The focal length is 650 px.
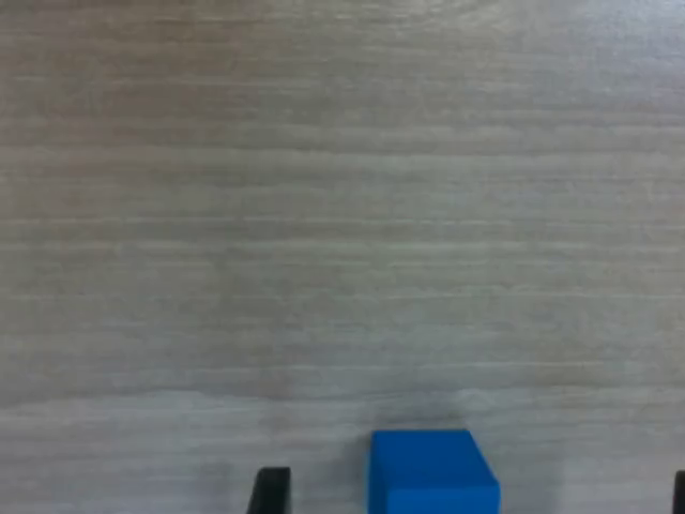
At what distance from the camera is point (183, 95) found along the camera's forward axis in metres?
0.144

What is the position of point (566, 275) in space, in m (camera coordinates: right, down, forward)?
(0.055, 0.004, 0.162)

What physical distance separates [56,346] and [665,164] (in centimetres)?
15.1

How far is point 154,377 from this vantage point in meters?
0.161

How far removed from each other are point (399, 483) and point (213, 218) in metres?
0.073

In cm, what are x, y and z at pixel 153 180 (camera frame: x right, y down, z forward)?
(-4.2, -1.8, 14.8)

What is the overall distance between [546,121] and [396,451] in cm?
8.6

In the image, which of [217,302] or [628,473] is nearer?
[217,302]

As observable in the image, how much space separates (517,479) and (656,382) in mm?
44

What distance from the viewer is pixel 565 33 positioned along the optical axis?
0.147 metres

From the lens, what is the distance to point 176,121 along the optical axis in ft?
0.476

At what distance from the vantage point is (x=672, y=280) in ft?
0.540

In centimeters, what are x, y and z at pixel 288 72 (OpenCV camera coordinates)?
(-1.2, -4.1, 14.4)

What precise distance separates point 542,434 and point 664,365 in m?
0.036

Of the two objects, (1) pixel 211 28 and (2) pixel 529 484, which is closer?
(1) pixel 211 28

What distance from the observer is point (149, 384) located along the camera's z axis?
161mm

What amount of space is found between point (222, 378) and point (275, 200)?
0.047m

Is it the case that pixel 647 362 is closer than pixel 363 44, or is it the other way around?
pixel 363 44

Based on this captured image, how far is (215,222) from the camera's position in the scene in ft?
0.498

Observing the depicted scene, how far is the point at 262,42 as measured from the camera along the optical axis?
0.142 meters

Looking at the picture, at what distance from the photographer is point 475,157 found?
15.2 centimetres
